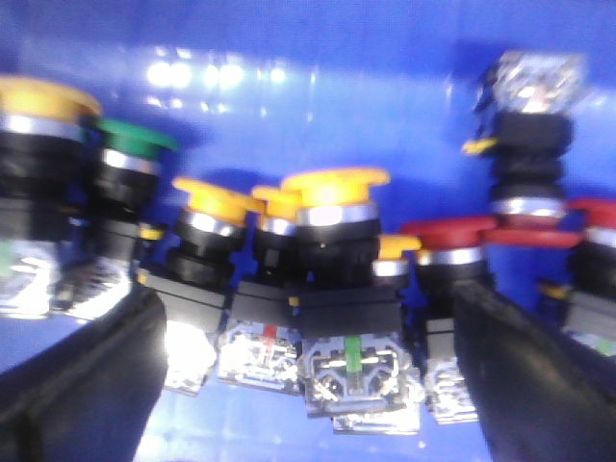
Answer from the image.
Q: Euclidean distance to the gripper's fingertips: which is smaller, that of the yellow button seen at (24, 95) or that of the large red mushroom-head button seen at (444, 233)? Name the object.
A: The large red mushroom-head button
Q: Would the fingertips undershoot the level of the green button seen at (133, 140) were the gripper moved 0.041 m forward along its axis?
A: Yes
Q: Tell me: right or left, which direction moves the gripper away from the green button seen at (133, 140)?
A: Right
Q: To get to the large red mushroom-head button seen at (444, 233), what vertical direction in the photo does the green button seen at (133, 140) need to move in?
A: Down
